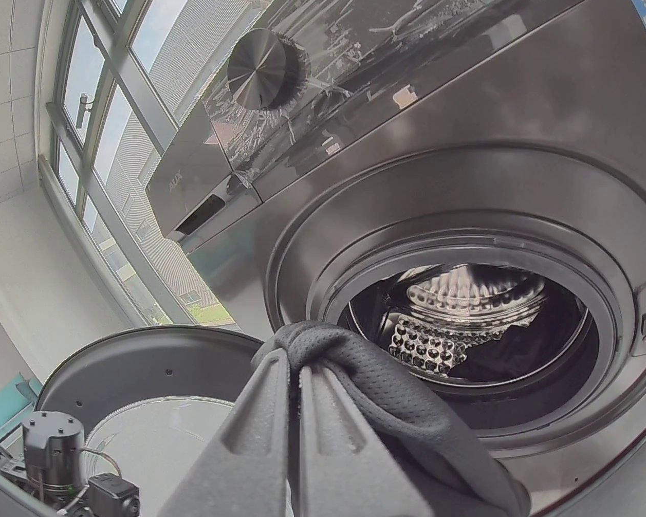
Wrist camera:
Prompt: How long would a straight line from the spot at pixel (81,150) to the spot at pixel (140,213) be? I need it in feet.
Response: 4

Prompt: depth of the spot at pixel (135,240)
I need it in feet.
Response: 7

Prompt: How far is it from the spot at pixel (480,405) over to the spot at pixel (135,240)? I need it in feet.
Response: 9

